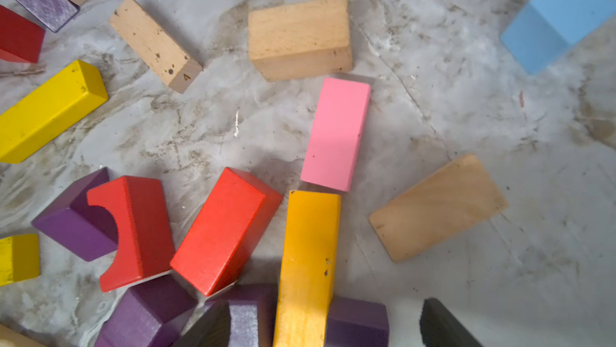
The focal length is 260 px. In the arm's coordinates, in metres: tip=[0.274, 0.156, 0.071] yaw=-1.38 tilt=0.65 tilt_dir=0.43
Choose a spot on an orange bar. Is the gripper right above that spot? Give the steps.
Orange bar: at (309, 277)
Going straight down, the gripper lands at: (346, 276)
Error right in the image ~ -0.019 m
Error up in the image ~ 0.003 m
Image right, in the arm's axes = (cos(yaw), sin(yaw)) = (cos(-1.38), sin(-1.38)) = (0.190, -0.982)
Image up, in the arm's axes = (-sin(yaw), cos(yaw)) = (0.982, 0.190)
Move = error right * image right + error up * image up = -0.019 * (0.190, -0.982) + 0.003 * (0.982, 0.190) = (-0.001, 0.019) m
Target = tip + move = (0.274, 0.156) + (-0.001, 0.019) = (0.273, 0.175) m
Distance to move = sqrt((-0.001)**2 + 0.019**2) = 0.019 m
Lined up (within 0.02 m)? 0.019 < 0.02, so yes
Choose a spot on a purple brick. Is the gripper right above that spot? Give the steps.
Purple brick: at (356, 336)
Going straight down, the gripper lands at: (346, 276)
Error right in the image ~ 0.008 m
Error up in the image ~ -0.018 m
Image right, in the arm's axes = (cos(yaw), sin(yaw)) = (cos(-1.38), sin(-1.38)) = (0.190, -0.982)
Image up, in the arm's axes = (-sin(yaw), cos(yaw)) = (0.982, 0.190)
Move = error right * image right + error up * image up = 0.008 * (0.190, -0.982) + (-0.018) * (0.982, 0.190) = (-0.016, -0.011) m
Target = tip + move = (0.274, 0.156) + (-0.016, -0.011) = (0.258, 0.145) m
Distance to move = sqrt((-0.016)**2 + (-0.011)**2) = 0.019 m
Lined up (within 0.02 m)? 0.019 < 0.02, so yes
